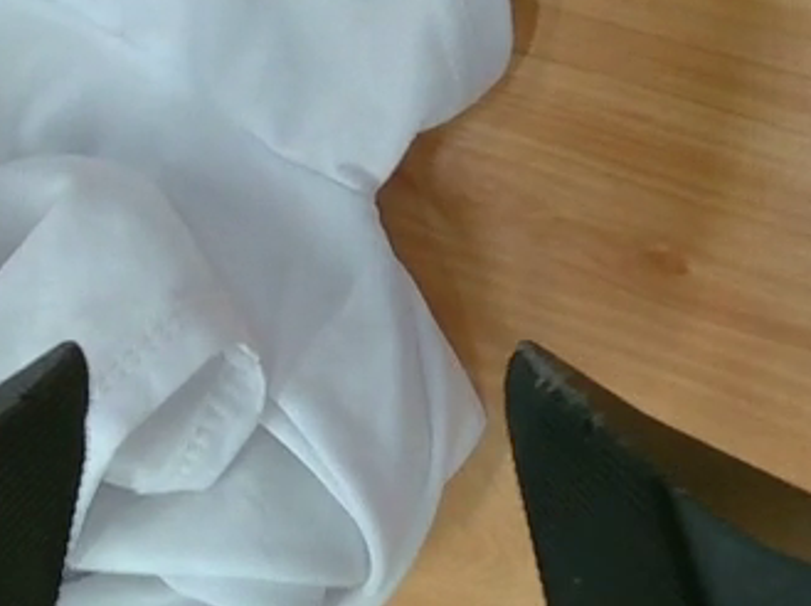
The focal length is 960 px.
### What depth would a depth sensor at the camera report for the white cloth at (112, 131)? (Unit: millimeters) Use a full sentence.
From the lens, the white cloth is about 244 millimeters away.

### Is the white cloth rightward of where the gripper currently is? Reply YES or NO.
NO

